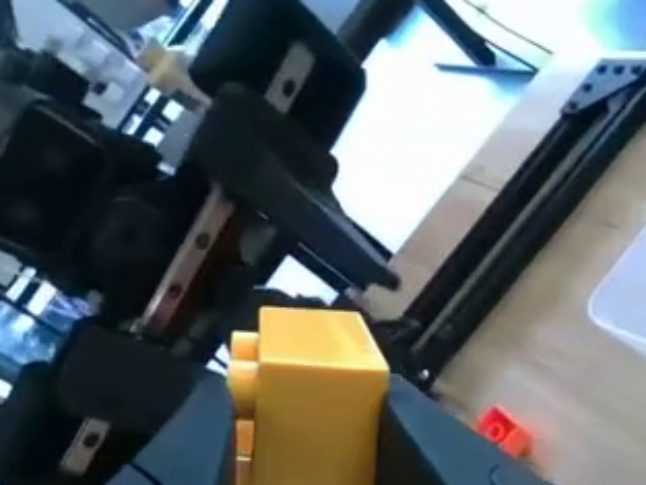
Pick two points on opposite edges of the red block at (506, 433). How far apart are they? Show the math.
Physical size: about 3.8 cm
Opposite edges: (485, 416), (527, 451)
Size in the image = sqrt((527 - 485)^2 + (451 - 416)^2) = 55 px
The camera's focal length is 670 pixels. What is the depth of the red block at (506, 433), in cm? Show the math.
Depth = focal length * physical size / size in the image = 670 * 3.8 / 55 = 46.3 cm
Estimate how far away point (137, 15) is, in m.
1.103
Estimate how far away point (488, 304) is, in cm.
59.0
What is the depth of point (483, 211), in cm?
67.2
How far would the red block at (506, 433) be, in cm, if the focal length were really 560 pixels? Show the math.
Depth = focal length * physical size / size in the image = 560 * 3.8 / 55 = 38.7 cm
